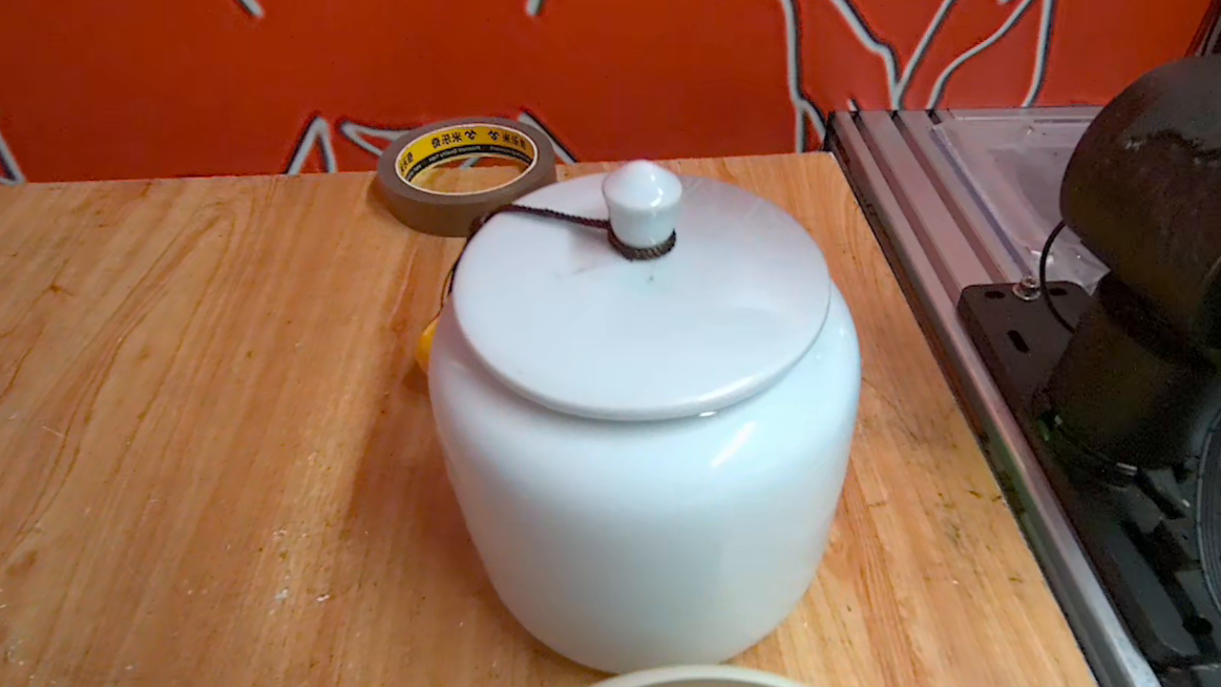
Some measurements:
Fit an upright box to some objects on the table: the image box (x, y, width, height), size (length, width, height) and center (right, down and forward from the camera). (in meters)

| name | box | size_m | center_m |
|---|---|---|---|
| white ceramic jar | [429, 163, 431, 509] | [0.107, 0.089, 0.130] | [0.014, 0.032, 0.211] |

